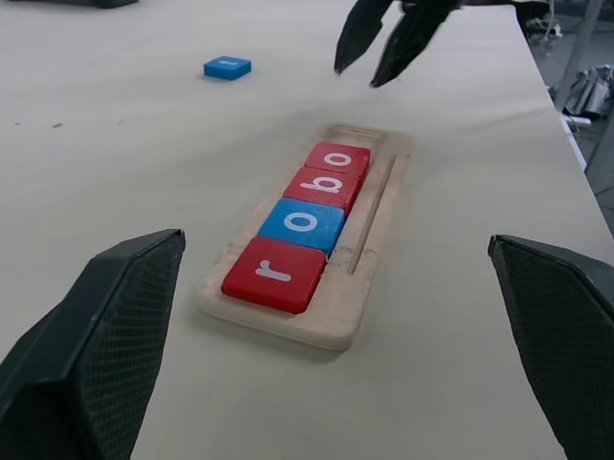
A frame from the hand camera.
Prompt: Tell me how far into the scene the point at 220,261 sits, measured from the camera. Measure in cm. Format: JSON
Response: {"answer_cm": 17.8}

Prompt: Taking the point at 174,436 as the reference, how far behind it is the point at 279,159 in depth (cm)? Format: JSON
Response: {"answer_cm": 14.7}

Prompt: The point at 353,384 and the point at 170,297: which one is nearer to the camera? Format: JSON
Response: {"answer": "point at 170,297"}

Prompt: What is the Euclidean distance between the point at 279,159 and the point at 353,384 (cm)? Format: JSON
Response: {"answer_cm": 15.1}

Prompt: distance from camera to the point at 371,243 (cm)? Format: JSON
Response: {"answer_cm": 18.8}

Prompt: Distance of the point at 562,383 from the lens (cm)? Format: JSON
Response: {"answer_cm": 7.6}

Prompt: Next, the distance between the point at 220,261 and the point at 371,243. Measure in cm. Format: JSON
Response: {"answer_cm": 6.2}

